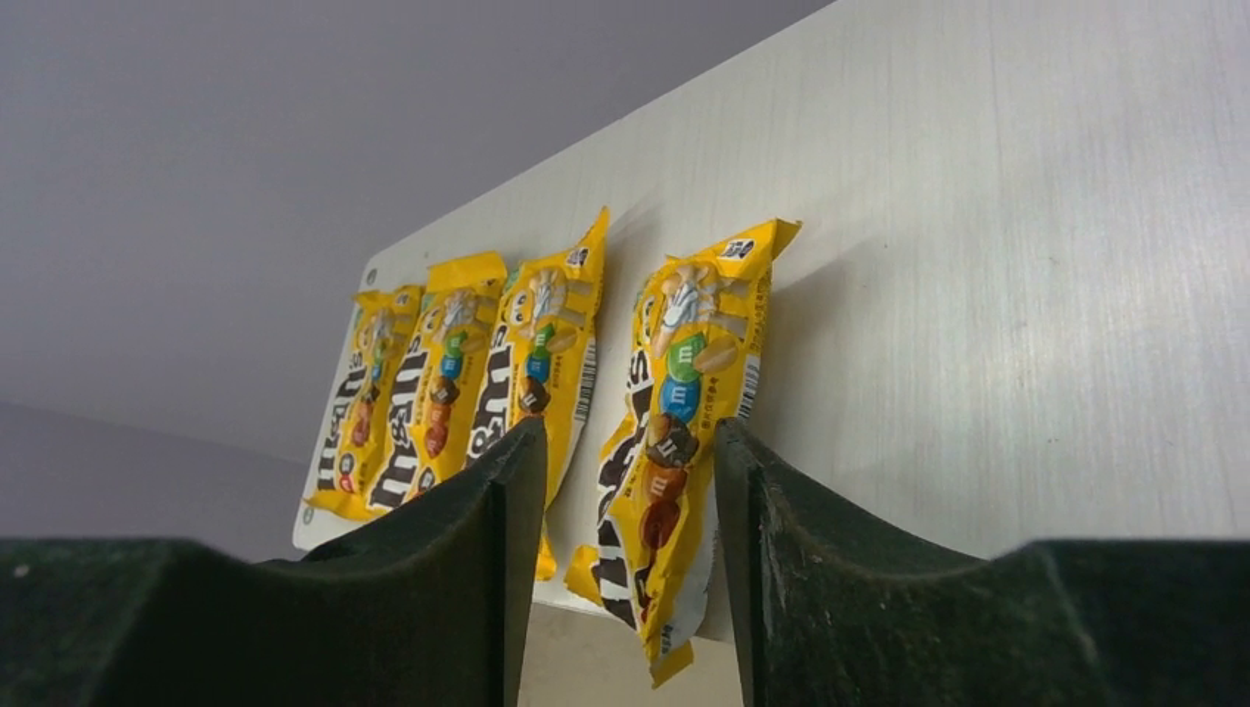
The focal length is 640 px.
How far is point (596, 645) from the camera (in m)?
0.657
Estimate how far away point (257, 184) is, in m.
0.548
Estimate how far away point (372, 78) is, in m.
0.480
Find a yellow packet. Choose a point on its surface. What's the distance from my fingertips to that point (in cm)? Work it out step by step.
Where the fingertips would meet: pixel (630, 429), depth ≈ 15.0 cm
Yellow packet: pixel (700, 310), depth ≈ 16.0 cm
Ahead = object depth - fingertip depth = 16.0 - 15.0 = 1.0 cm
Right of the fingertips ≈ 1.8 cm
Down from the fingertips ≈ -2.9 cm
Total distance = √(ahead² + right² + down²) = √(1.0² + 1.8² + (-2.9)²) = 3.6 cm
